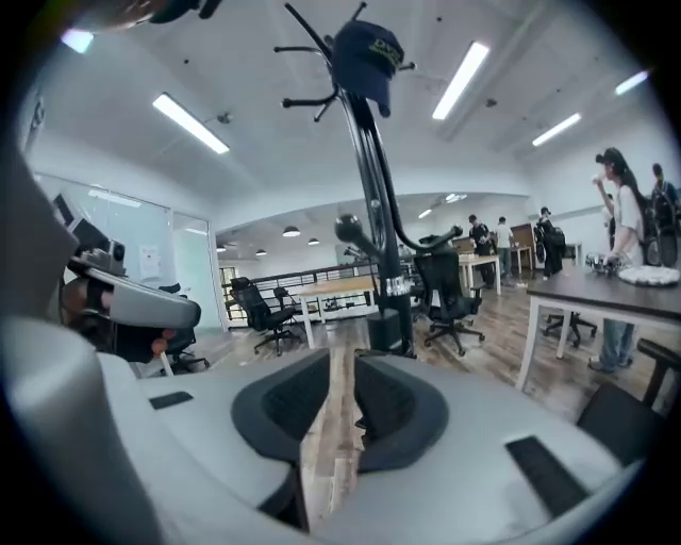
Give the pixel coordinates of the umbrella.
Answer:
(375, 293)

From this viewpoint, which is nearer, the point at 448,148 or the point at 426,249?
the point at 426,249

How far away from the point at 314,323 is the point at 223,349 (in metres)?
1.618

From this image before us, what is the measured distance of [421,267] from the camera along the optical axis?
1506 mm

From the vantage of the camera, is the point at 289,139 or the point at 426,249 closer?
the point at 426,249

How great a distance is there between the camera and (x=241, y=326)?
3.113 meters

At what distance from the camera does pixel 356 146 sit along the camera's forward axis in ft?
0.761

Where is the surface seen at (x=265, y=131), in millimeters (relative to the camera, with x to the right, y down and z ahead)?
(-1199, -2165, 1903)

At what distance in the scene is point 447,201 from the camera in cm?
425.5

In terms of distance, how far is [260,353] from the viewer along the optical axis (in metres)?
1.932

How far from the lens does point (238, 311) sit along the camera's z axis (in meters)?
3.472

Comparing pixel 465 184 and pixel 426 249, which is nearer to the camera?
pixel 426 249

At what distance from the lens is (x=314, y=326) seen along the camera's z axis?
8.920ft

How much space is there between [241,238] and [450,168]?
5.441 meters

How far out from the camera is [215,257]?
9.729 ft

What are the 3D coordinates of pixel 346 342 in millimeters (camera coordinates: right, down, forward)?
(57, 951, 1981)

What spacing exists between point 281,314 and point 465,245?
5.016m

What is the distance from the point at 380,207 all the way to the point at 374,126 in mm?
166
